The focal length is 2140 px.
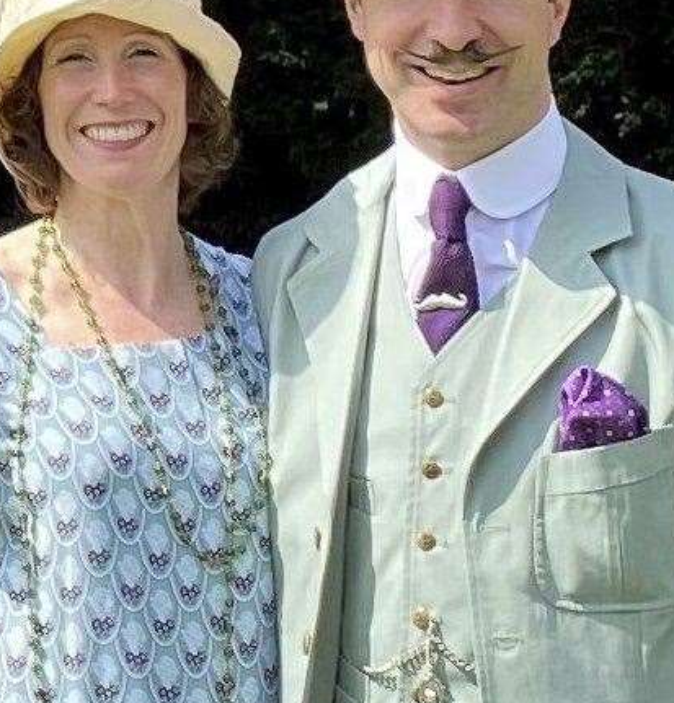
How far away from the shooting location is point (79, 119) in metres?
2.66

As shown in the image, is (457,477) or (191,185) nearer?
(457,477)

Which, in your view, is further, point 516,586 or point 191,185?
point 191,185

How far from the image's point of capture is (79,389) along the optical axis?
2564mm

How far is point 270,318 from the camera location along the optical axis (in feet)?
8.94

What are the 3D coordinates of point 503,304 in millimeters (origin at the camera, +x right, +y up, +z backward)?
(193, 55, -2496)

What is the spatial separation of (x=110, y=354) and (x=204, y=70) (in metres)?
0.42

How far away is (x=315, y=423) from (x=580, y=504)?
0.36 meters

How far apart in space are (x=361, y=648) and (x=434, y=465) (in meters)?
0.23

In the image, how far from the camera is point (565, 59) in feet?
42.9

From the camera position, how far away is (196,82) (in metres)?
2.79

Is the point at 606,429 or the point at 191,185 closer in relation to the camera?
the point at 606,429

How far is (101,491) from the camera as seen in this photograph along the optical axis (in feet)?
8.24

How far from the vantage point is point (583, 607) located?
2.38 meters

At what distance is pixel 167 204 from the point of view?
2.77 metres

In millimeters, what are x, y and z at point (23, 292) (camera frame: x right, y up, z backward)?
(-385, 72, -2636)

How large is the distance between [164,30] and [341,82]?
10.9 metres

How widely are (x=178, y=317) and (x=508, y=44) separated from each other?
0.54 meters

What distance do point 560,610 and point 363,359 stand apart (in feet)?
1.26

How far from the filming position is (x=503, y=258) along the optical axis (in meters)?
2.55

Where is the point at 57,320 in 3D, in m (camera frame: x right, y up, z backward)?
(-0.34, 0.04, -2.62)
